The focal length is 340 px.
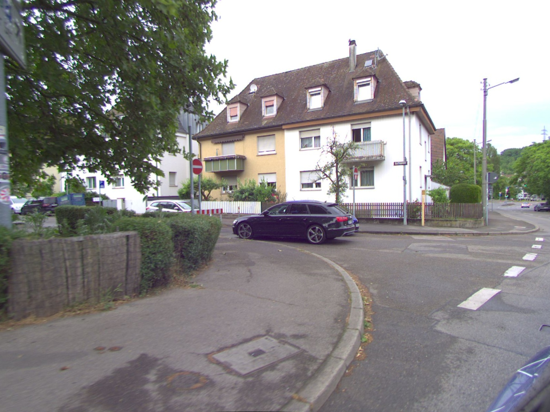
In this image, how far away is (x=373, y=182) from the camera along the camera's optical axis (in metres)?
23.2

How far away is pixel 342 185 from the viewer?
21.4 meters

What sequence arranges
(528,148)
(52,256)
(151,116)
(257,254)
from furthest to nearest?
(528,148)
(257,254)
(151,116)
(52,256)

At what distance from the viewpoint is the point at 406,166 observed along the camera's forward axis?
71.4ft

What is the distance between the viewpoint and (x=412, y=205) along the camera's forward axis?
18317 mm

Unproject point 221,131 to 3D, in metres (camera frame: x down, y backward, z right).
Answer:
(-5.94, -28.02, -4.43)

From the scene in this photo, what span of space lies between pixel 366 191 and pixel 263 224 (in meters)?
12.1

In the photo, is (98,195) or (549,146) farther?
(549,146)

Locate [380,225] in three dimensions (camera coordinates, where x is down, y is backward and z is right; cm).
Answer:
(95, -1751, 527)

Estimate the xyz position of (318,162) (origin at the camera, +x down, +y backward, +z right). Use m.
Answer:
(-3.01, -24.53, 3.05)

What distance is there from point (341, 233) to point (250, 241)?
10.2 ft

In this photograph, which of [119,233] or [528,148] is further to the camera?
[528,148]

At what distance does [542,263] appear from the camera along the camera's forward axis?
8.74 m

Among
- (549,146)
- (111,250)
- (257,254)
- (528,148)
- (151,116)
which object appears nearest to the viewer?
(111,250)

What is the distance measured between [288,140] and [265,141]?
7.00 feet

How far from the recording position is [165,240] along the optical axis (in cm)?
491

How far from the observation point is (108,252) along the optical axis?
14.0ft

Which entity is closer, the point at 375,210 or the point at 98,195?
the point at 375,210

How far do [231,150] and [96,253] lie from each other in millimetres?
24690

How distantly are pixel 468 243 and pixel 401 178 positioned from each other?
1043 centimetres

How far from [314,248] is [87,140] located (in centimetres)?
695

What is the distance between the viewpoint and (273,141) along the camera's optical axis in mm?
26341

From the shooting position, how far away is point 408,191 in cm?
2178
